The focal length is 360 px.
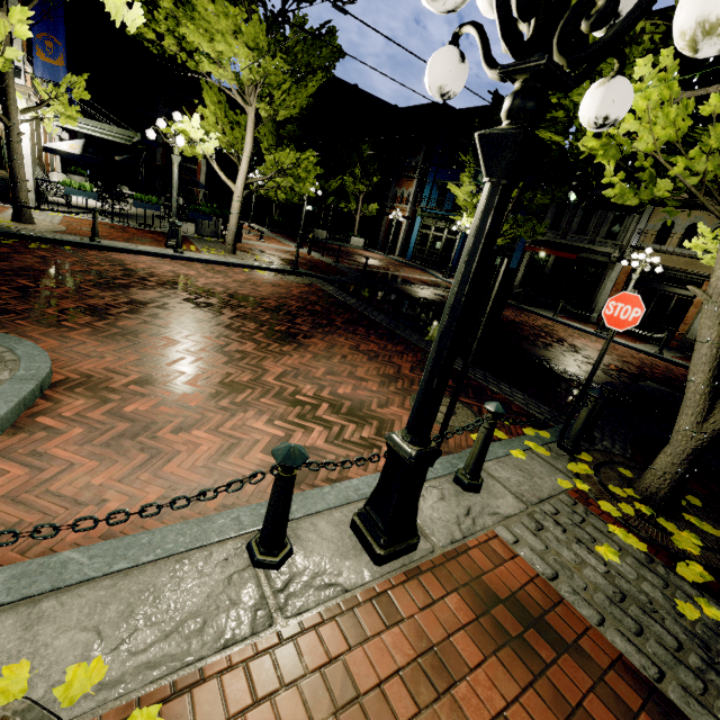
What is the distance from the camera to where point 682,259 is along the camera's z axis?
16.6 m

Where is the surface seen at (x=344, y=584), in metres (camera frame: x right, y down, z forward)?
(-0.09, 1.40, 2.24)

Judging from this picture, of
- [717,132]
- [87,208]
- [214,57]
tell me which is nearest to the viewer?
[717,132]

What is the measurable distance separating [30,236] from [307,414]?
9.20 metres

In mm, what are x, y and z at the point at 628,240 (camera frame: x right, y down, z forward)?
(13520, -6037, 18141)

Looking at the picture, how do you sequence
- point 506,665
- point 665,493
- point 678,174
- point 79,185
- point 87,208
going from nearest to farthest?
point 506,665 < point 678,174 < point 665,493 < point 79,185 < point 87,208

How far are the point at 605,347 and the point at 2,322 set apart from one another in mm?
7678

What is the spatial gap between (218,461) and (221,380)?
1.57 meters

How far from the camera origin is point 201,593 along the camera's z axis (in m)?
2.00

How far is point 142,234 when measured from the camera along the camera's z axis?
12445 mm

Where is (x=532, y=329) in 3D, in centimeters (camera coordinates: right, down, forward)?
(645, -115, 1344)

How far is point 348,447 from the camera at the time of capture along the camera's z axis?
3846 millimetres

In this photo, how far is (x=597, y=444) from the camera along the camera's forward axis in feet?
16.3

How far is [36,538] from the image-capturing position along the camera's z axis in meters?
1.50

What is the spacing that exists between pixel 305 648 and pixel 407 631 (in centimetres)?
60

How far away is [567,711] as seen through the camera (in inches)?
75.0

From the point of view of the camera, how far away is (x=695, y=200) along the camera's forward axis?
3430 mm

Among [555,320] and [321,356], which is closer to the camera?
[321,356]

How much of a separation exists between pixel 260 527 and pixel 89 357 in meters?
3.40

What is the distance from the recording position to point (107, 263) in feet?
27.5

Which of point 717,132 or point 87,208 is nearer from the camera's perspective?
point 717,132

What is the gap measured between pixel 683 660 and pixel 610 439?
138 inches
